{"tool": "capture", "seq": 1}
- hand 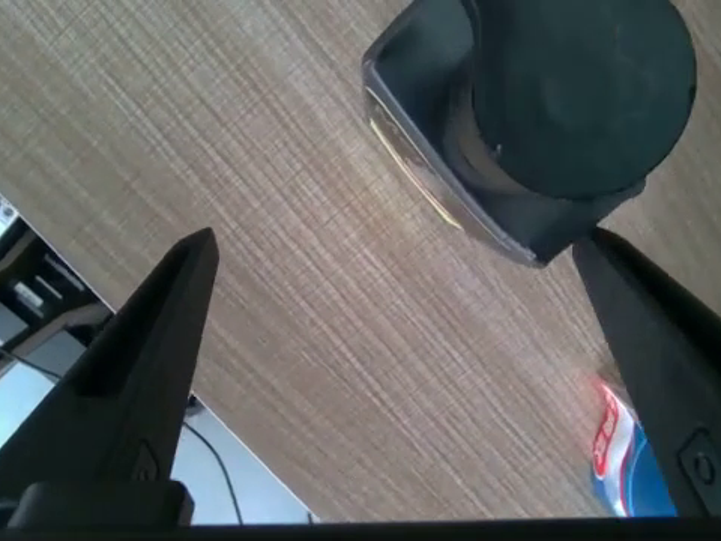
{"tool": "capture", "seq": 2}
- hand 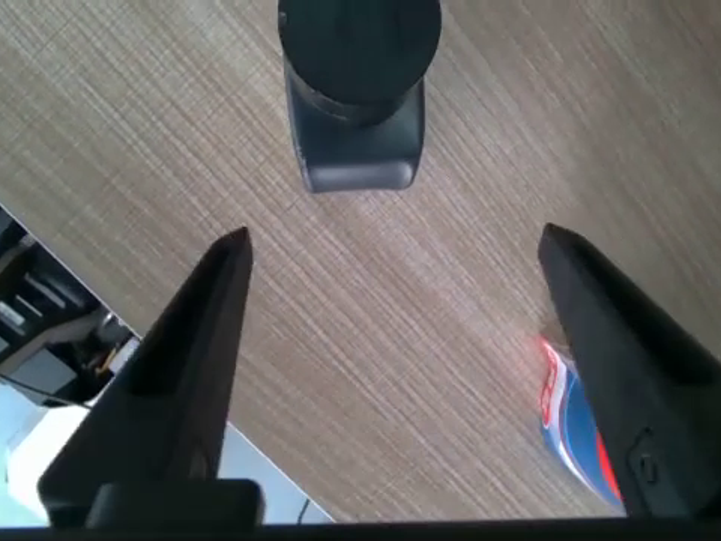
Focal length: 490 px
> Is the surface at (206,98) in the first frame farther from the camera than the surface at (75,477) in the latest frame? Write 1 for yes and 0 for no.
1
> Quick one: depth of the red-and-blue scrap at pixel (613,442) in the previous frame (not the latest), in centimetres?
19.9 cm
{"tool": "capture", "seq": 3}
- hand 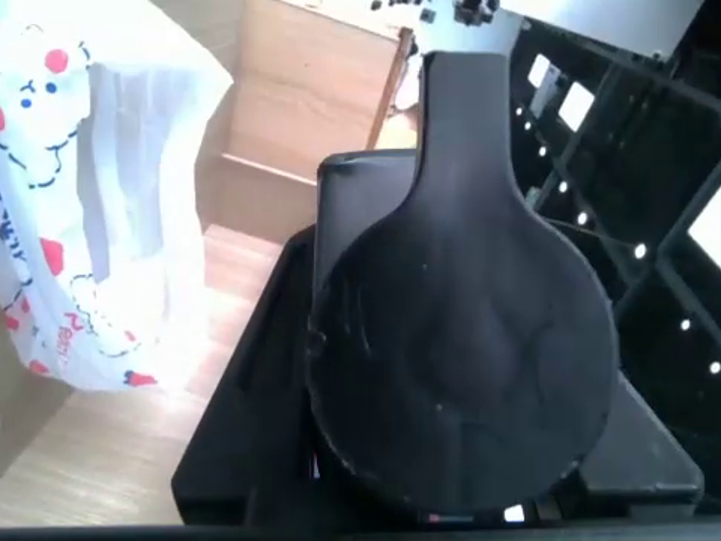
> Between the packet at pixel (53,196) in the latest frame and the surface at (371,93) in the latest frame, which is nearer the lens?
The packet at pixel (53,196) in the latest frame
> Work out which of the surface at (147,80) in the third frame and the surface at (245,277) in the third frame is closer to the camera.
The surface at (147,80) in the third frame
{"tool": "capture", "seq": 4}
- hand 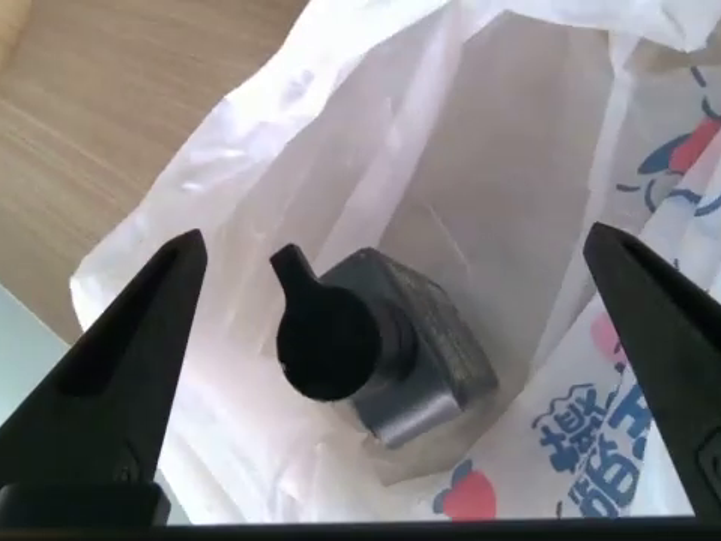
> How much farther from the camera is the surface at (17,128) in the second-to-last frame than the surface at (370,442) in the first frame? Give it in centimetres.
5.1 cm
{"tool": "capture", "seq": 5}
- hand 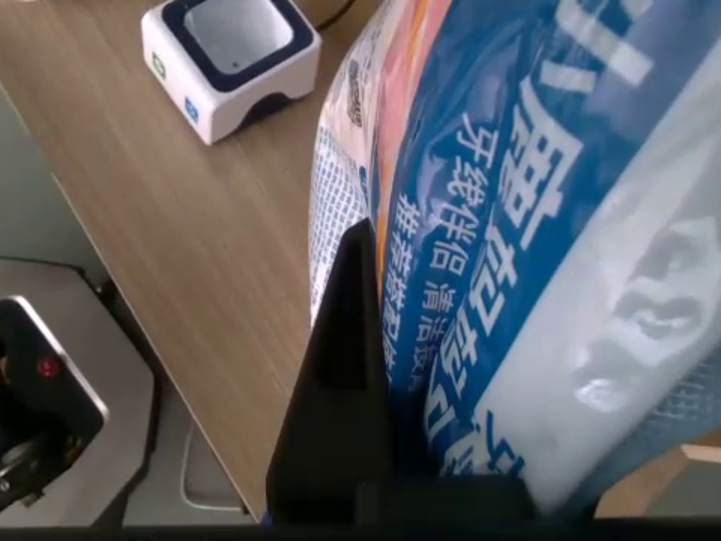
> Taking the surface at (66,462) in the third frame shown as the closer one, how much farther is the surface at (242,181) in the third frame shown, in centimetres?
35.8 cm
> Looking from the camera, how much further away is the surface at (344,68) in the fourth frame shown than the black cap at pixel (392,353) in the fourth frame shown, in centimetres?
4.4 cm
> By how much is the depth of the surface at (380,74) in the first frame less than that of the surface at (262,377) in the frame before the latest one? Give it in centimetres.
14.5 cm
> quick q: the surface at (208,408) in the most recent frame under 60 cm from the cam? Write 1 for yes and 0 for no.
1
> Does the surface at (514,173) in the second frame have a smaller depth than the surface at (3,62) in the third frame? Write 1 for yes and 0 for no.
1
